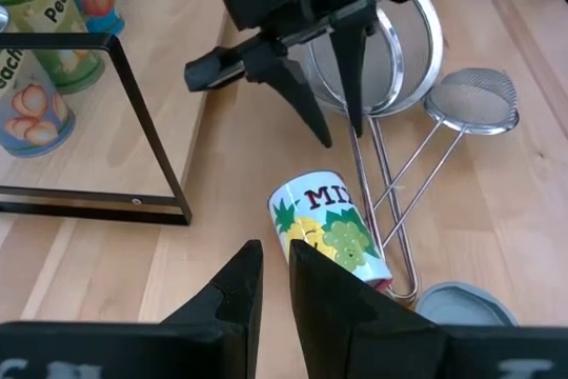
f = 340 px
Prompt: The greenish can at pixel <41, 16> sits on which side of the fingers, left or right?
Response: left

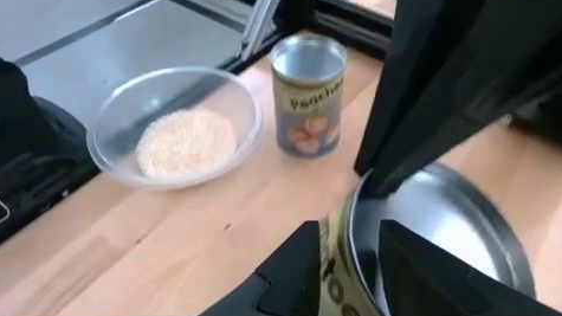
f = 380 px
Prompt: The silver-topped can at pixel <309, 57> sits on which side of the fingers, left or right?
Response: left

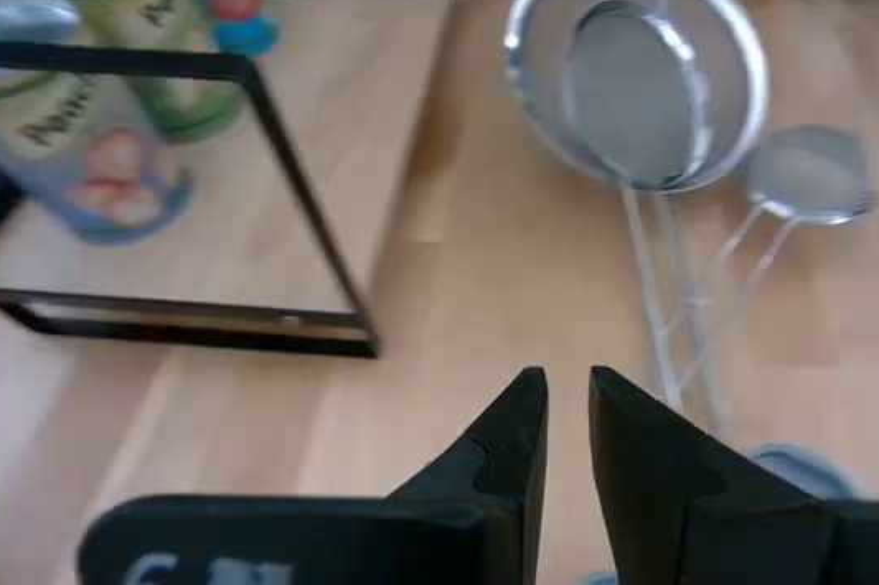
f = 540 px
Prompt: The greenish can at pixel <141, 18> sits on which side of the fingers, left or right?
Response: left

